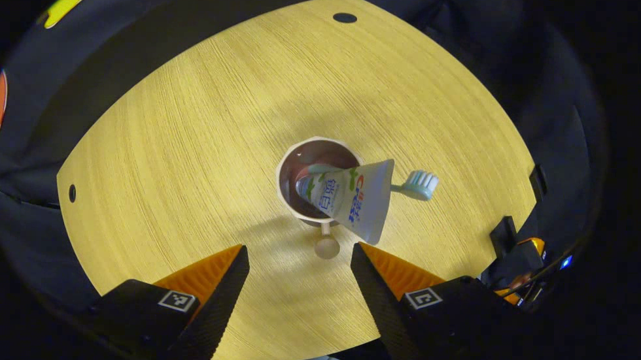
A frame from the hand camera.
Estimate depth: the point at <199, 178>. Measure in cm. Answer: 28.3 cm
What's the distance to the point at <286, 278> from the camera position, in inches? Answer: 10.9 in
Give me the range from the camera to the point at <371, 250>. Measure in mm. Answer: 137 mm
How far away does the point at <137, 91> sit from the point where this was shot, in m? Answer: 0.285 m
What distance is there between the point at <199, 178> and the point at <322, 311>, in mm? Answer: 309 mm
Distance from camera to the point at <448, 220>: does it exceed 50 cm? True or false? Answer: false
